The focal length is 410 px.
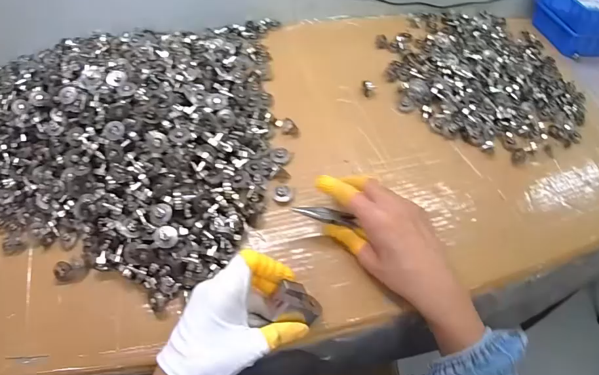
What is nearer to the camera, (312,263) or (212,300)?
(212,300)

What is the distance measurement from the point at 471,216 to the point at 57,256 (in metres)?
0.46

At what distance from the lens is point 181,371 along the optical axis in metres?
0.28

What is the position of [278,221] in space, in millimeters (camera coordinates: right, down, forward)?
(-21, 35, 418)

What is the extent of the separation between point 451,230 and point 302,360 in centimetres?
20.8

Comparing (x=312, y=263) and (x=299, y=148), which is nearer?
(x=312, y=263)

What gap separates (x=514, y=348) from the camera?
32.9 cm

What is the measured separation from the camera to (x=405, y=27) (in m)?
0.64

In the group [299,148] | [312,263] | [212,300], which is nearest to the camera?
[212,300]

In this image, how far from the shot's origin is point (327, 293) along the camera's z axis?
37.2 centimetres

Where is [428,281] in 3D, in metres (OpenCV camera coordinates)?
(0.116, 0.082, 0.341)

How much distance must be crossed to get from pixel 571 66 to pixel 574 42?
51 mm

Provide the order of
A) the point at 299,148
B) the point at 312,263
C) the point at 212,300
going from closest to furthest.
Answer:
the point at 212,300, the point at 312,263, the point at 299,148

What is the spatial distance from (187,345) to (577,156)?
56.0 centimetres

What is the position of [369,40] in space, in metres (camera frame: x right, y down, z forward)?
(0.117, -0.238, 0.621)

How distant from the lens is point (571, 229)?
1.338 feet

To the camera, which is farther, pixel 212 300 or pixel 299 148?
pixel 299 148

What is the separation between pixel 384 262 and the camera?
351 mm

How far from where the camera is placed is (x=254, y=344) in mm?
301

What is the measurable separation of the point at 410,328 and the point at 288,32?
48.4cm

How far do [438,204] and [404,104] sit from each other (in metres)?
0.15

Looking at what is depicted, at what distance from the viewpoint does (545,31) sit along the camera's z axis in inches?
26.19

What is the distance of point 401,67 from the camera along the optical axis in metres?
0.56
